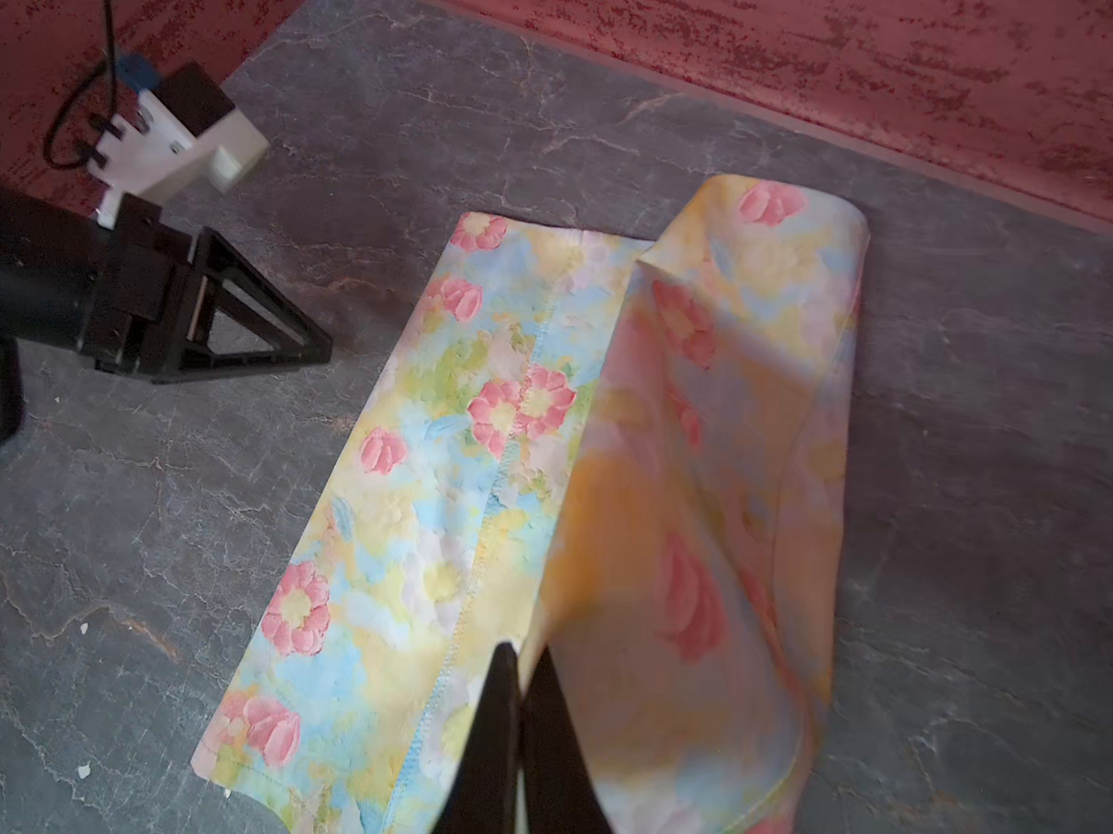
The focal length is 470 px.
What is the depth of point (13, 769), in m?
0.293
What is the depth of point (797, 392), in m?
0.262
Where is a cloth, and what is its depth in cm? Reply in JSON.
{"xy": [541, 461], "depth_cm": 27.7}
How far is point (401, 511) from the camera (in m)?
0.291
